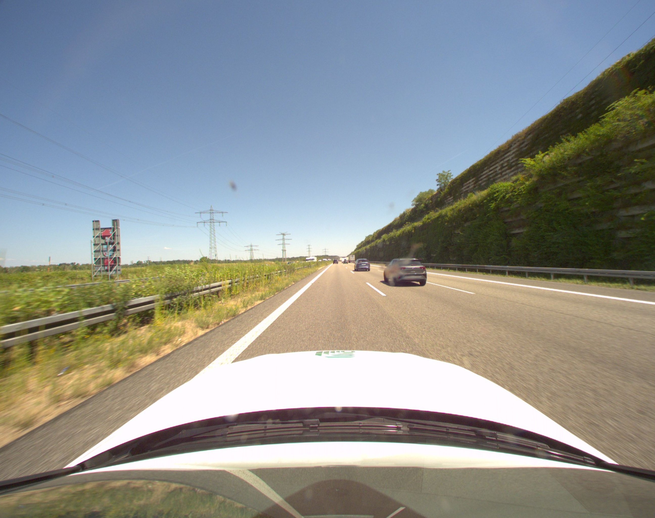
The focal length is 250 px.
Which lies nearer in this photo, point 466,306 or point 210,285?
point 466,306

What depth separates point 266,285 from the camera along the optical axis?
12429mm

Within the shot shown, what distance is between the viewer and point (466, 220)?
104ft

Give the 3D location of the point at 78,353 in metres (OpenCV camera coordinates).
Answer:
(-3.70, 1.39, 3.57)

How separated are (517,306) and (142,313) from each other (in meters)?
10.3

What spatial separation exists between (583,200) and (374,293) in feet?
53.5

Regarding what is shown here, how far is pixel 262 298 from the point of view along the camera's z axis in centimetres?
988

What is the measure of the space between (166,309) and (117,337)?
298cm

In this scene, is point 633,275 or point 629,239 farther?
point 629,239

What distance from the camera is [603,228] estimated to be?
14861mm

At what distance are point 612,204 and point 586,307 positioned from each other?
13.3 metres

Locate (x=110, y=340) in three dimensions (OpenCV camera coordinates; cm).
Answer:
(-357, 131, 394)

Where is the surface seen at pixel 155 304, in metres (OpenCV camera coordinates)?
(-4.30, 1.12, 5.98)

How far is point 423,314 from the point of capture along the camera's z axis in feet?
21.6

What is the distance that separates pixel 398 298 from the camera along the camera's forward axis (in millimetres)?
9444

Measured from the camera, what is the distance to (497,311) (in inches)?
266

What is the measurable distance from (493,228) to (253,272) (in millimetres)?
24370

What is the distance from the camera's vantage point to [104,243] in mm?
27173

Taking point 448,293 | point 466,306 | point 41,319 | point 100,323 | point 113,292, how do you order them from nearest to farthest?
point 41,319
point 100,323
point 113,292
point 466,306
point 448,293

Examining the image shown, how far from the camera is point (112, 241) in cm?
2698

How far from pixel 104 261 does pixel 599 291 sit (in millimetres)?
40041

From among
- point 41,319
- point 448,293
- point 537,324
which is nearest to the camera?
point 41,319

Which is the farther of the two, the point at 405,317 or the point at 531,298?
the point at 531,298
